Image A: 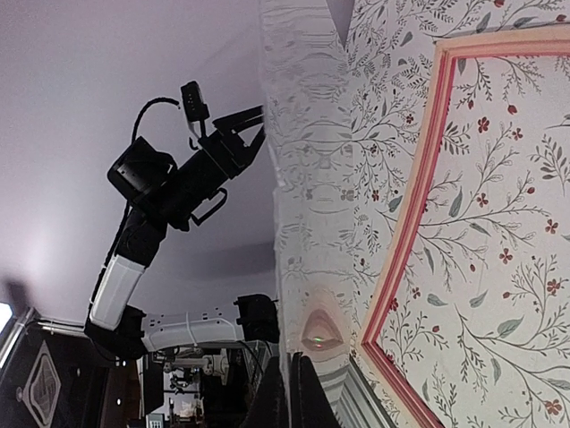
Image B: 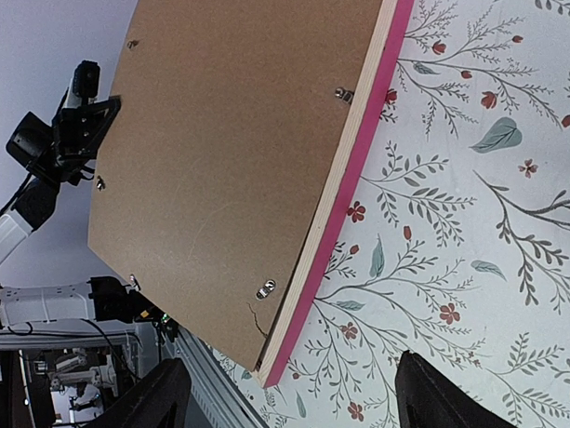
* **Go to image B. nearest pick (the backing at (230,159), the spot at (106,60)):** the backing at (230,159)
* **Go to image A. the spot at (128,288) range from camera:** 0.416 m
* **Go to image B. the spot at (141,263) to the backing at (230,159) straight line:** 0.180 m
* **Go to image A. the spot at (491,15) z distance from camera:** 0.233 m
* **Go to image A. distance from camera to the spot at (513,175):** 0.228 m
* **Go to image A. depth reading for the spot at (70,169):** 0.555 m
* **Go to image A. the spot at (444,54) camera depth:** 0.295 m
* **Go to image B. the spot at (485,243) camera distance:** 0.163 m
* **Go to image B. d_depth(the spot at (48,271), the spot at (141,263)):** 0.273 m
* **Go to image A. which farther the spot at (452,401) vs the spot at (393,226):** the spot at (393,226)
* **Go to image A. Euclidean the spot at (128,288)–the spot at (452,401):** 0.459 m
